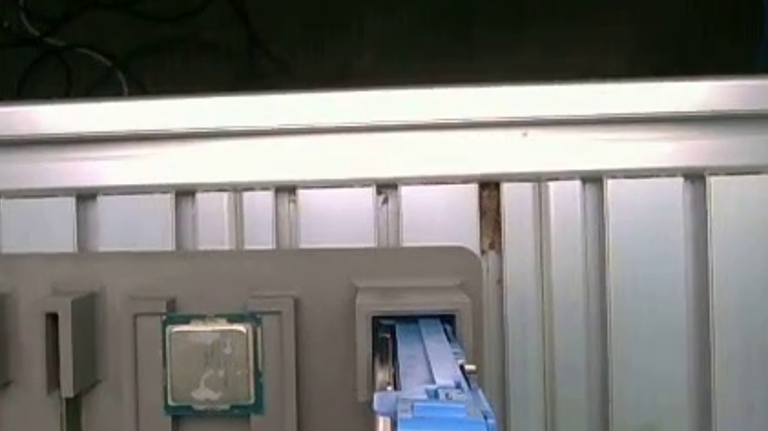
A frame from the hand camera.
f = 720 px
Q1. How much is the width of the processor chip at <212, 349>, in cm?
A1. 3.5 cm

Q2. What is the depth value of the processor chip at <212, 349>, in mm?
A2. 264 mm

